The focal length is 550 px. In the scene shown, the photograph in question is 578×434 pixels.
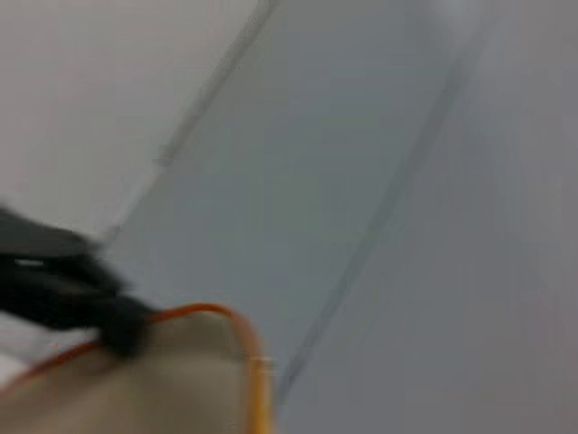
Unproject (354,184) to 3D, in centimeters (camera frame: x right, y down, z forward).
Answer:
(7.2, -4.0, 66.1)

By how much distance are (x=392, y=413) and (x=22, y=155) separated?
0.612 m

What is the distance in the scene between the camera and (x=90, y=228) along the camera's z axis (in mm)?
888

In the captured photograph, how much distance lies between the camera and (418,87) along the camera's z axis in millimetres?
678

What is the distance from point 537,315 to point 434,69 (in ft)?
1.076

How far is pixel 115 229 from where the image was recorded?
2.966ft

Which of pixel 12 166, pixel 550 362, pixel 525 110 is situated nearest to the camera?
pixel 550 362

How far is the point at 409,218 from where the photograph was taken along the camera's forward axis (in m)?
0.600

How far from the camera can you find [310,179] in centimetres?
70.5

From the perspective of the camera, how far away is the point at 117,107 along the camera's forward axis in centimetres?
85.8

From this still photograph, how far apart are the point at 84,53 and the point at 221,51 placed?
0.777ft

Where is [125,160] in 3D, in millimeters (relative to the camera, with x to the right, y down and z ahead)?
(-275, -94, 893)

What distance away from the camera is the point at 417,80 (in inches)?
26.89

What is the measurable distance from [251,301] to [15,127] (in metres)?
0.416

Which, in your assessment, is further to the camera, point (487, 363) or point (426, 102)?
point (426, 102)

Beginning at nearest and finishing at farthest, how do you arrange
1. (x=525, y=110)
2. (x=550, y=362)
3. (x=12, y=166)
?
(x=550, y=362) < (x=525, y=110) < (x=12, y=166)

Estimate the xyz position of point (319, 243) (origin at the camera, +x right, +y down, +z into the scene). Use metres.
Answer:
(0.029, 0.030, 0.649)

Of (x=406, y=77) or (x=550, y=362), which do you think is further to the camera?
(x=406, y=77)

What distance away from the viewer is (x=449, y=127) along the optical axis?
2.063 feet

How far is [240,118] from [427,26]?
312mm

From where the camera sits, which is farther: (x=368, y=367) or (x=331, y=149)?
(x=331, y=149)

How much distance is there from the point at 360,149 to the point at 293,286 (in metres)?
0.189

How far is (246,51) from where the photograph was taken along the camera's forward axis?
91.2 centimetres
